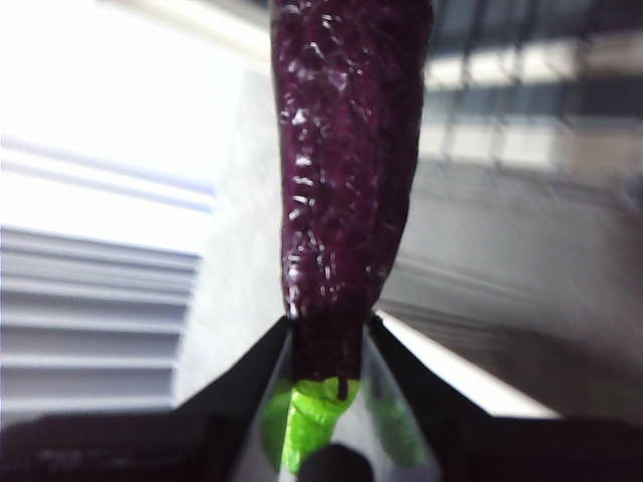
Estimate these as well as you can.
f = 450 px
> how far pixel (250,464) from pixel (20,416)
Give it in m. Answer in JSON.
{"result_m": 0.992}
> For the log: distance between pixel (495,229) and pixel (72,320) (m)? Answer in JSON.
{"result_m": 0.955}
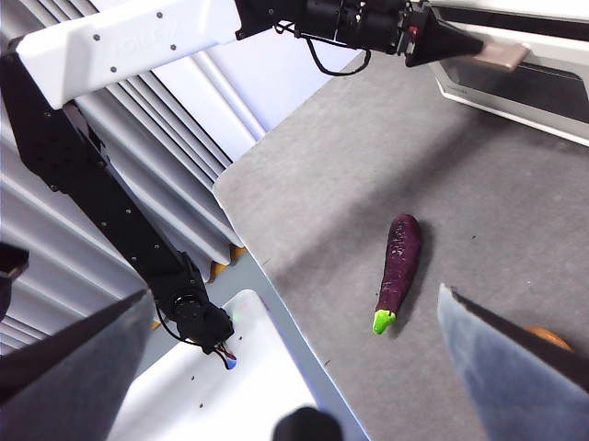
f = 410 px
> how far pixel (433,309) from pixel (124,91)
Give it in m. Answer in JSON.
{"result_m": 1.233}
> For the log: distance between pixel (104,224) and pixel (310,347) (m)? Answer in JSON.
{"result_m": 0.299}
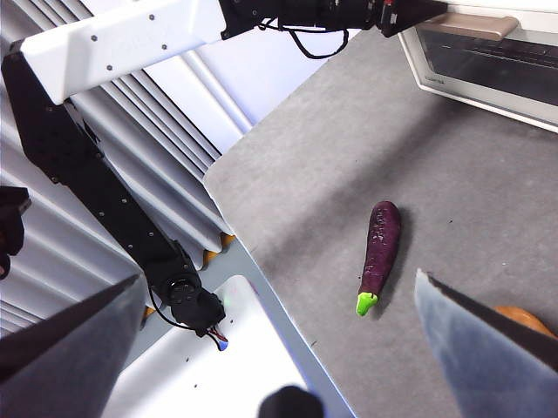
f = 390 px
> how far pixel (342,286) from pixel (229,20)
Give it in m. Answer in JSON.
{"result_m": 0.366}
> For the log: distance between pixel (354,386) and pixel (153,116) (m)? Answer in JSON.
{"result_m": 1.243}
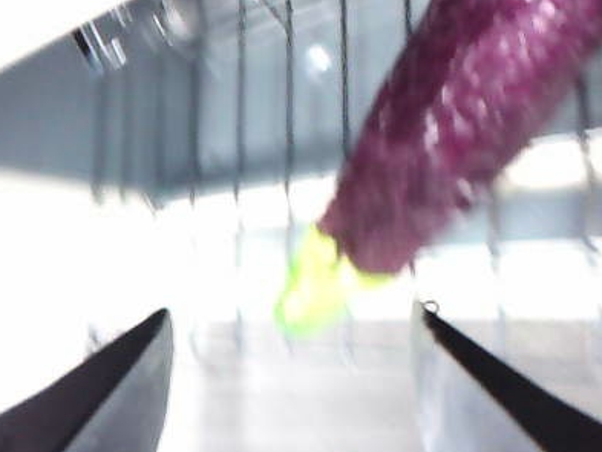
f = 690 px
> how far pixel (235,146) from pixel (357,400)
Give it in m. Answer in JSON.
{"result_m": 0.123}
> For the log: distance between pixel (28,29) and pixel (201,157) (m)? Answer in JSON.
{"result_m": 0.238}
